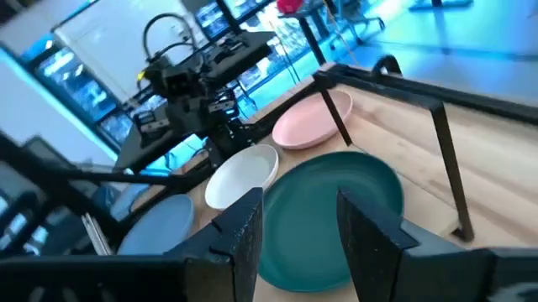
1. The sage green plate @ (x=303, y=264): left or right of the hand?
I'm going with right.
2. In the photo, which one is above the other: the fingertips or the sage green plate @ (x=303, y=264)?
In the photo, the fingertips are above the sage green plate @ (x=303, y=264).
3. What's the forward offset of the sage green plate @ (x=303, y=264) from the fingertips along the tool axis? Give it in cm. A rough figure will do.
I'd say 15 cm.
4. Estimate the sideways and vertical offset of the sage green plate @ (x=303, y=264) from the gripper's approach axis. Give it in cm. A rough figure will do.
Move the gripper 2 cm to the right and 17 cm down.
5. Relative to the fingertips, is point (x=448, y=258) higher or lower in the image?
Point (x=448, y=258) is lower in the image.
